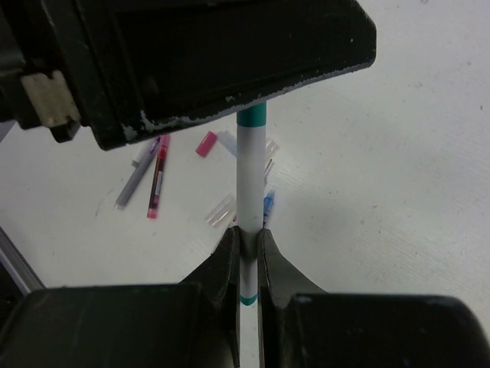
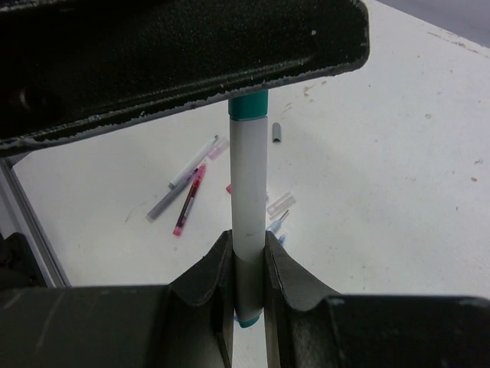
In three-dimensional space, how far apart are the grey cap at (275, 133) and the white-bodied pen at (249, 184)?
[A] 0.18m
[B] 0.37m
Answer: [B] 0.37m
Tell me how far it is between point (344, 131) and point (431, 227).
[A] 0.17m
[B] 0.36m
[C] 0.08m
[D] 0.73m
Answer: [A] 0.17m
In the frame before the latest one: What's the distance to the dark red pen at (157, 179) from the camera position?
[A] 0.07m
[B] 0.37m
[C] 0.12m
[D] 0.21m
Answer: [B] 0.37m
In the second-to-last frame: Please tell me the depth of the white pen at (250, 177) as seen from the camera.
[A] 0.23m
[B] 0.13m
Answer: [B] 0.13m
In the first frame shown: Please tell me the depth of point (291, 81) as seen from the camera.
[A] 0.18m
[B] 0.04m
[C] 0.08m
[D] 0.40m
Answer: [C] 0.08m
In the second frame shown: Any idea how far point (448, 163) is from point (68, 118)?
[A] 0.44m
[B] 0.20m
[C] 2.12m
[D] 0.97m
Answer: [A] 0.44m
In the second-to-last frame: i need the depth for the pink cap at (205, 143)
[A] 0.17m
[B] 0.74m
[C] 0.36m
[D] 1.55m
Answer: [C] 0.36m
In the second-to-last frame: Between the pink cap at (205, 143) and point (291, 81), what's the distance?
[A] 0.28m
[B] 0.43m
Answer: [A] 0.28m
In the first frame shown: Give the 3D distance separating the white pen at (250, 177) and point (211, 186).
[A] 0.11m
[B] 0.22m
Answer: [B] 0.22m
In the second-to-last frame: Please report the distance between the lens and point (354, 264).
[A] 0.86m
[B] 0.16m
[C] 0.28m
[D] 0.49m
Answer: [C] 0.28m
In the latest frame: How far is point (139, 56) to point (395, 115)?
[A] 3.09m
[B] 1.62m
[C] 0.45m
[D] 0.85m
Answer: [C] 0.45m
